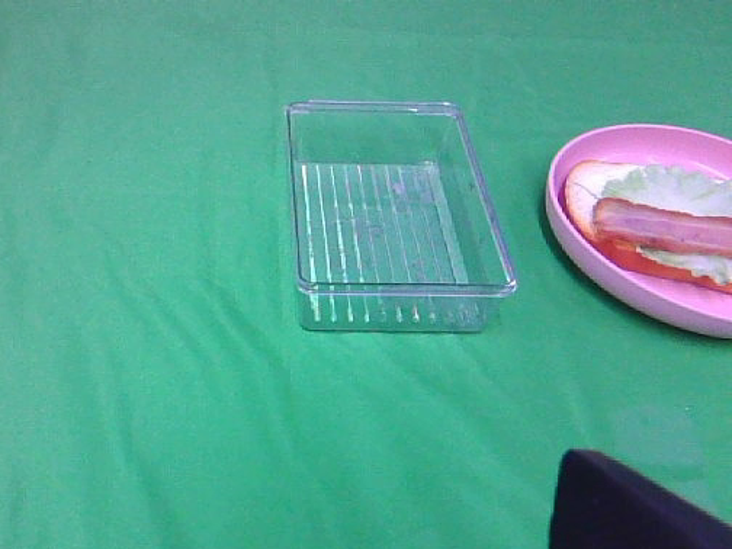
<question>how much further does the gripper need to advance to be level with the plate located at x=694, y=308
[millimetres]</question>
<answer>321 millimetres</answer>
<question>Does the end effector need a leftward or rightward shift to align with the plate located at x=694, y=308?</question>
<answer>right</answer>
